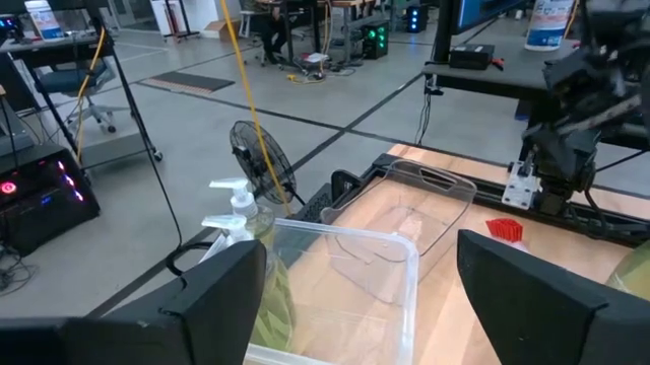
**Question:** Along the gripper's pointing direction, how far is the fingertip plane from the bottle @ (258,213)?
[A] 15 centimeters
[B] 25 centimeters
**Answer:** B

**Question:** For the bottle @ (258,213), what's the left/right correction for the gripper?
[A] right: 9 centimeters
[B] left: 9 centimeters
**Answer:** B

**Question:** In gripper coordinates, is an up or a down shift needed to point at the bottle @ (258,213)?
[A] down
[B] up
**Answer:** A

